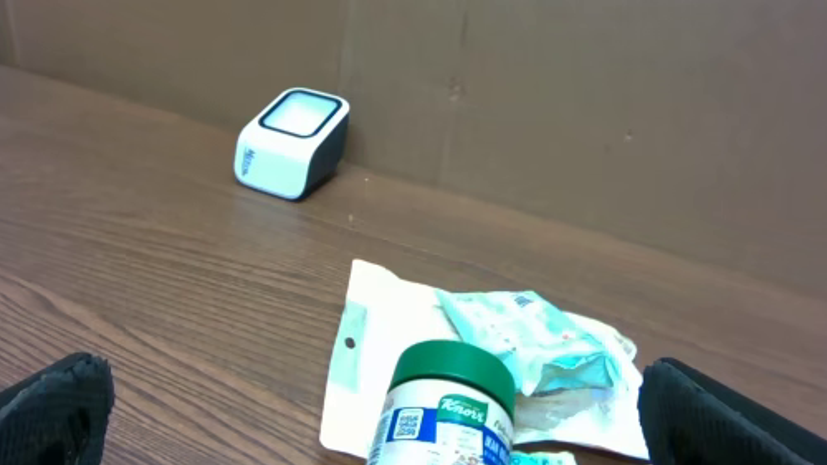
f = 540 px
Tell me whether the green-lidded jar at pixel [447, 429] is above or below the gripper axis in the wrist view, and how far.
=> Down: 125 mm
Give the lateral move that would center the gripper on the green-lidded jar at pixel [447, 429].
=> Right: 27 mm
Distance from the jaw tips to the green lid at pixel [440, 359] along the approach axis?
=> ~135 mm
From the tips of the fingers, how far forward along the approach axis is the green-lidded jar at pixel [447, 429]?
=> ~99 mm
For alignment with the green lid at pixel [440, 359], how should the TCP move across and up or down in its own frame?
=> Right: 27 mm / down: 118 mm
